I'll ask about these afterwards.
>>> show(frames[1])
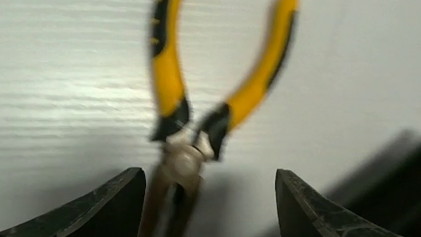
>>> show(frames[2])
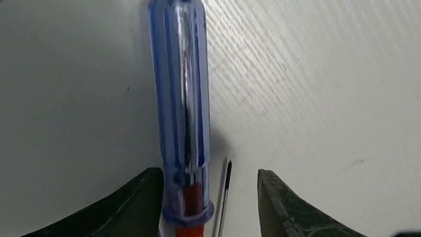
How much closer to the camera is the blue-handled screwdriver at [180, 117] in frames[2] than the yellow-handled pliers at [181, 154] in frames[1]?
2.7cm

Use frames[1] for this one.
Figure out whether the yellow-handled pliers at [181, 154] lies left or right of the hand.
left

